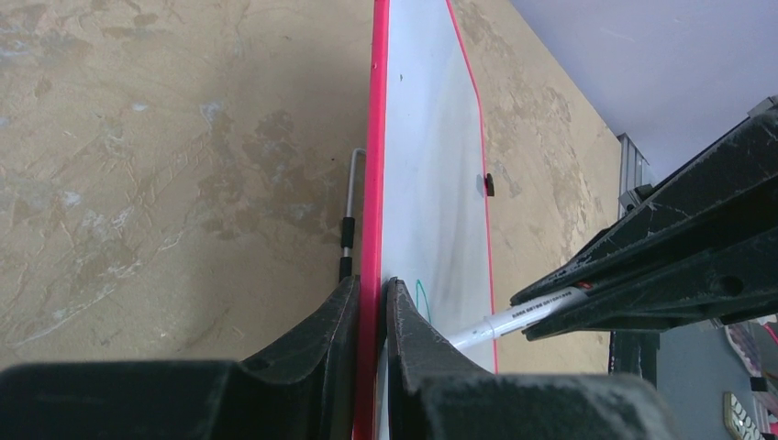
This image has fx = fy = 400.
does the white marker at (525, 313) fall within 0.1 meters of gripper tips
yes

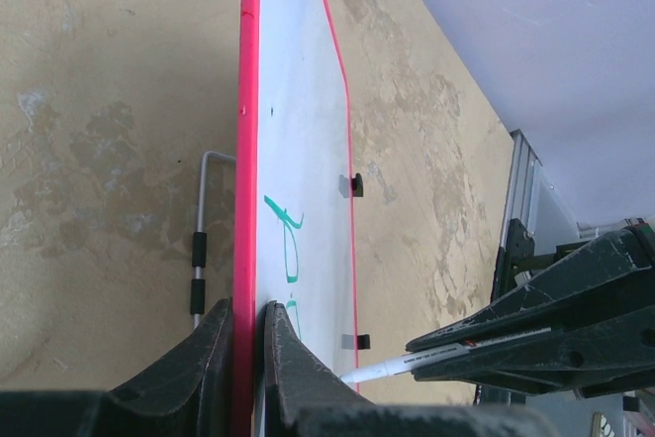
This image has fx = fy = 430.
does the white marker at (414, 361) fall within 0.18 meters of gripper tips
yes

